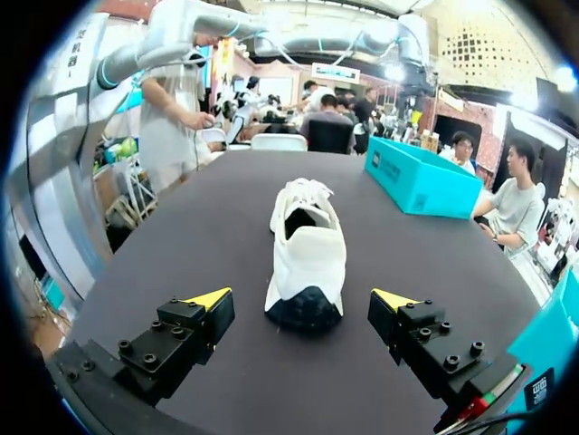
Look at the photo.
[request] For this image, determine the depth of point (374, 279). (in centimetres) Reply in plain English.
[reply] From where the picture was taken, point (374, 279) is about 26.2 centimetres away.
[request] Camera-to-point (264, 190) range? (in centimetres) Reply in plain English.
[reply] Point (264, 190) sits 49.2 centimetres from the camera.
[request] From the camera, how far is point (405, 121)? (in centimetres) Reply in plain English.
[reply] Point (405, 121) sits 356.0 centimetres from the camera.
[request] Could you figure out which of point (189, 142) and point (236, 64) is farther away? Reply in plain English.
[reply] Of point (189, 142) and point (236, 64), the camera is farther from point (236, 64).
